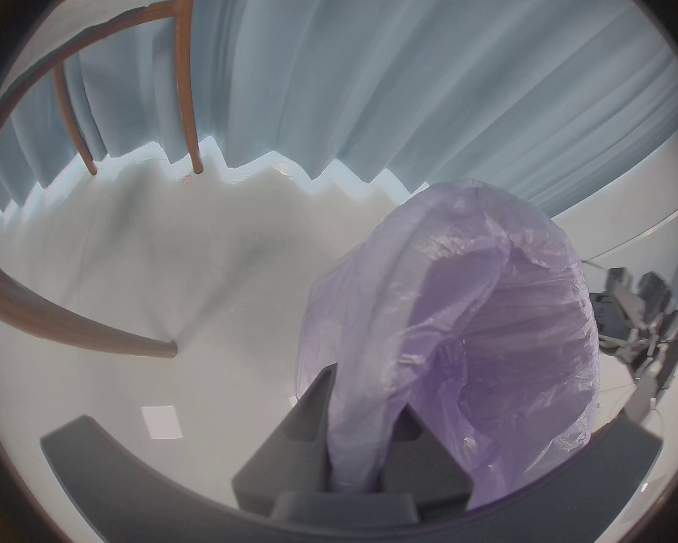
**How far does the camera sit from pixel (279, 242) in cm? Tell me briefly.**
From the lens, pixel (279, 242) is about 44.0 cm away.

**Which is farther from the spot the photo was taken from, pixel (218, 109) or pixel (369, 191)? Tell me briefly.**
Between pixel (218, 109) and pixel (369, 191), the object deeper in the scene is pixel (369, 191).

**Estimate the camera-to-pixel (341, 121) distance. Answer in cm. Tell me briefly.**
From the viewpoint of this photo, pixel (341, 121) is 34.8 cm away.

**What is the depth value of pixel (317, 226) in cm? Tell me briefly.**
The distance from the camera to pixel (317, 226) is 49.7 cm.

